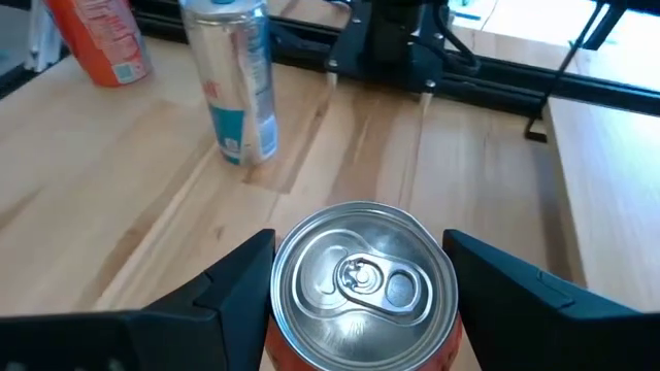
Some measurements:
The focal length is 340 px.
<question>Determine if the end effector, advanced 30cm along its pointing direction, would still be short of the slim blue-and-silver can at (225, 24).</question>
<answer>No</answer>
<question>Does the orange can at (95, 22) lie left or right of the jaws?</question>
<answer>Easy: left.</answer>
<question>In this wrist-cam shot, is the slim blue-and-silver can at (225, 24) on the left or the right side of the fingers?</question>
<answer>Pretty sure it's left.</answer>
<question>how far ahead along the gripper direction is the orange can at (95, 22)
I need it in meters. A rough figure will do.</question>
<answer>The orange can at (95, 22): 0.23m.</answer>
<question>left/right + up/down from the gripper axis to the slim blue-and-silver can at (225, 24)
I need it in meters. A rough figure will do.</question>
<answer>Move 0.08m to the left and 0.08m up.</answer>
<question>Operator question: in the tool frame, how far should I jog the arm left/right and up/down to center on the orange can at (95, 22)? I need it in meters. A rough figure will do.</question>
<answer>Shift 0.23m to the left and 0.09m up.</answer>
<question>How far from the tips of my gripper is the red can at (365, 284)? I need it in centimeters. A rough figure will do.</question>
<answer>Estimated at 2cm.</answer>
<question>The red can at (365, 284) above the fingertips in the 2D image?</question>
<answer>No.</answer>
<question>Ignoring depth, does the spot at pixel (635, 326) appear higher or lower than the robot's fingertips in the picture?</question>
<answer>The spot at pixel (635, 326) is lower in the picture.</answer>
